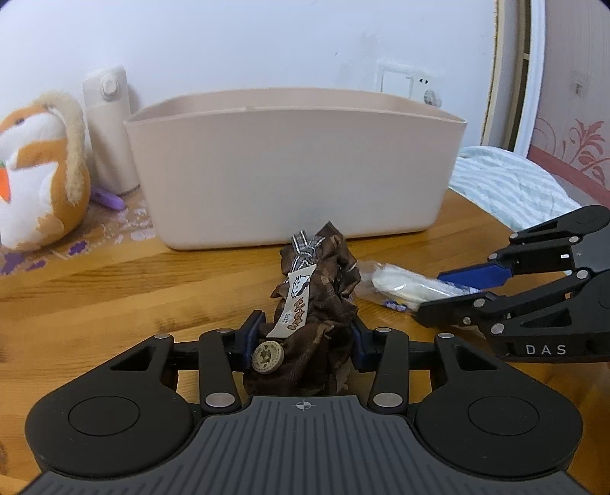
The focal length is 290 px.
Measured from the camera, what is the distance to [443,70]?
49.0 centimetres

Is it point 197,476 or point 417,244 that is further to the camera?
point 417,244

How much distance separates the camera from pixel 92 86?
239 mm

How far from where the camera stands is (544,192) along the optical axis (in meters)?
0.339

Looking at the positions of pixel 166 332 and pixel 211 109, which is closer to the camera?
pixel 166 332

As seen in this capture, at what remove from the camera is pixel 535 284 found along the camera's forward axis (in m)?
0.214

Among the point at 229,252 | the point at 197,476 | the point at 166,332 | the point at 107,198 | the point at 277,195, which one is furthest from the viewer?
the point at 107,198

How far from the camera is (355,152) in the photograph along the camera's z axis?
19.4 cm

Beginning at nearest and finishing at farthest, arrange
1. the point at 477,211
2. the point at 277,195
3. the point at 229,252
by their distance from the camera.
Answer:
the point at 277,195 → the point at 229,252 → the point at 477,211

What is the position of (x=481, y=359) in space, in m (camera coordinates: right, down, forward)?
(0.056, 0.035, 0.073)

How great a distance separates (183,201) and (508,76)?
867mm

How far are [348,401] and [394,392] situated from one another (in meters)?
0.013

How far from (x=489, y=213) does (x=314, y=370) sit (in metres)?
0.388

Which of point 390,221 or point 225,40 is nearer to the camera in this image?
point 390,221

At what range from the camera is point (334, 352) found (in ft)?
0.381

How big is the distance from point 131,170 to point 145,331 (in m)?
0.273

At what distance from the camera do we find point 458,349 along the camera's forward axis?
83mm

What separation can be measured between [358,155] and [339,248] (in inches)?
3.00

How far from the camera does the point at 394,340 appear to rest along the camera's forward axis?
0.095m

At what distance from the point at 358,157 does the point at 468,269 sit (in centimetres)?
11.3

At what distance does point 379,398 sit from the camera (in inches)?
2.44

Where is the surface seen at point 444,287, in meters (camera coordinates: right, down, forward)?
(0.094, 0.025, 0.176)

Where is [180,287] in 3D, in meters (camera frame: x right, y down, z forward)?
(-0.096, 0.029, 0.206)
